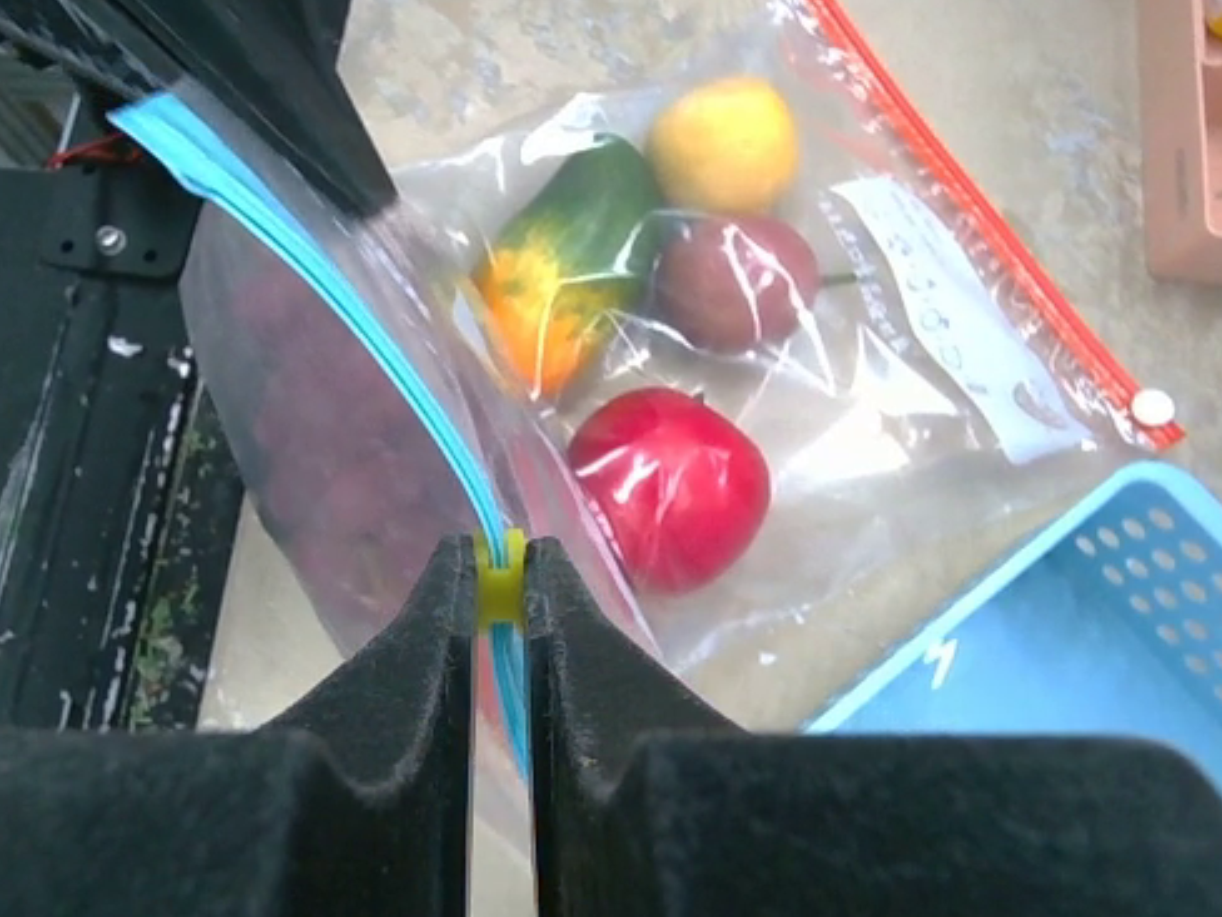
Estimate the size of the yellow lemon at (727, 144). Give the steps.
Real size ≈ 6.2 cm
Opposite edges: (649, 144), (797, 144)
Apparent size = 797 - 649 = 148 px
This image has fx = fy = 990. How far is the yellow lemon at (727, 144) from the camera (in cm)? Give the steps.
Depth = focal length * real size / apparent size = 990 * 6.2 / 148 = 41.5 cm
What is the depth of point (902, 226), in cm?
42.2
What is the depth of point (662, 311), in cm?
40.1
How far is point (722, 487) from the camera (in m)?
0.354
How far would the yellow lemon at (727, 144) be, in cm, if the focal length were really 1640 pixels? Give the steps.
Depth = focal length * real size / apparent size = 1640 * 6.2 / 148 = 68.7 cm
